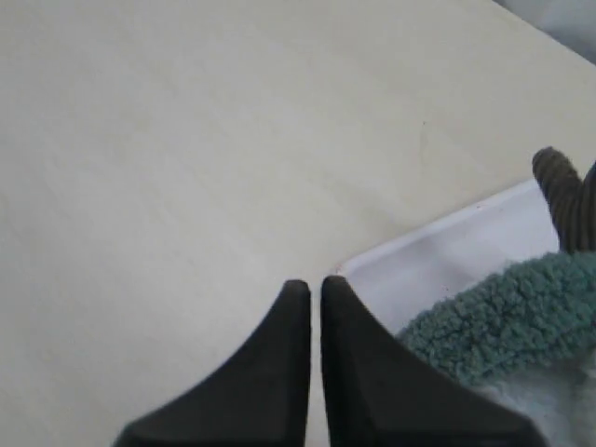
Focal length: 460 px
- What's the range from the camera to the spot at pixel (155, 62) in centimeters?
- 33.9cm.
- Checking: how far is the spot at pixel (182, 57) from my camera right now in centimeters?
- 34.4cm.
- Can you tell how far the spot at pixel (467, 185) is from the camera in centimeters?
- 31.6cm.
